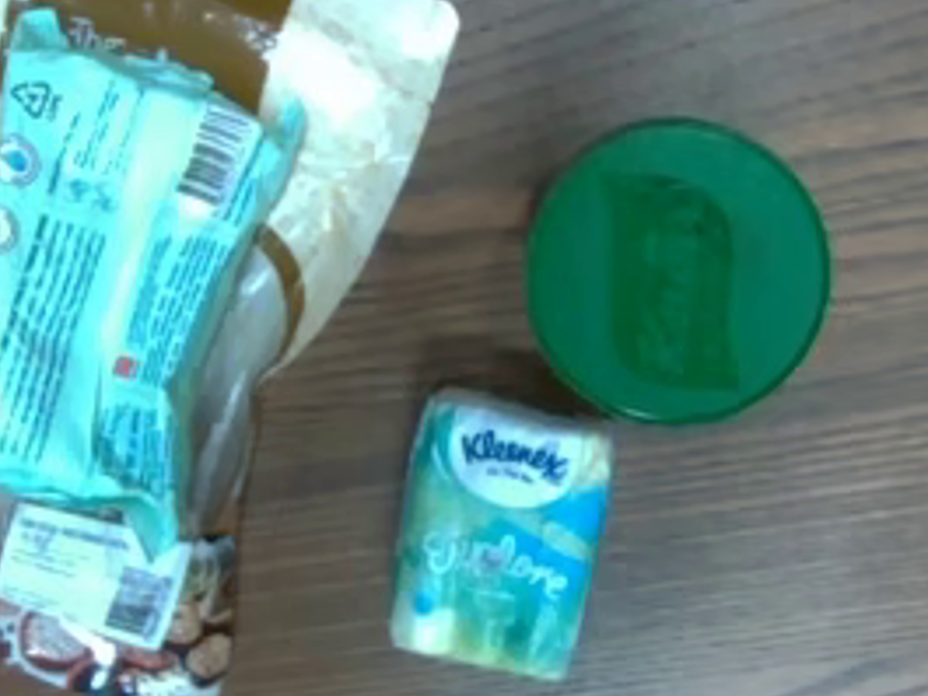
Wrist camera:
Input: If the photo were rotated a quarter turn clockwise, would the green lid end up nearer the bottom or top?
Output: bottom
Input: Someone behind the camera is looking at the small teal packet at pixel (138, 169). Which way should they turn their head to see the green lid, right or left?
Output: right
